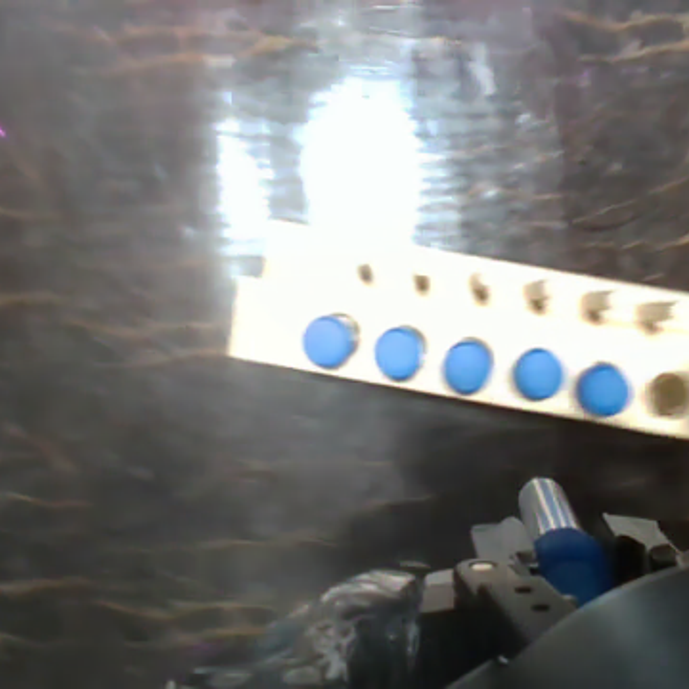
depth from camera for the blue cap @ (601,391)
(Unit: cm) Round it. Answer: That's 35 cm.
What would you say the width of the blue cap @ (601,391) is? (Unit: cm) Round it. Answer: My estimate is 2 cm.
